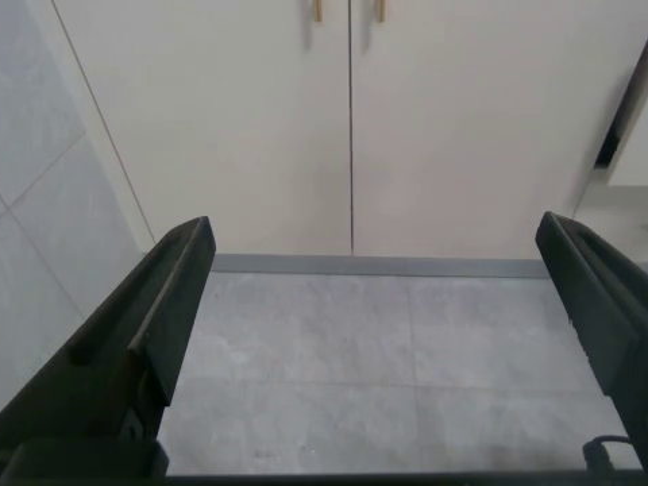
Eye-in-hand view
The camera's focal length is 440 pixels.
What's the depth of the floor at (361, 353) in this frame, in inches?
33.0 inches.
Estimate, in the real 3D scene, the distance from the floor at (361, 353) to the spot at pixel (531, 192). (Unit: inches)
16.9 inches.
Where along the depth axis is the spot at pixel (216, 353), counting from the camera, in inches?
33.5 inches.
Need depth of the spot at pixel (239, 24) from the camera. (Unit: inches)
23.8 inches.
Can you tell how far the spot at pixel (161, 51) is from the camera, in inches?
25.3 inches.
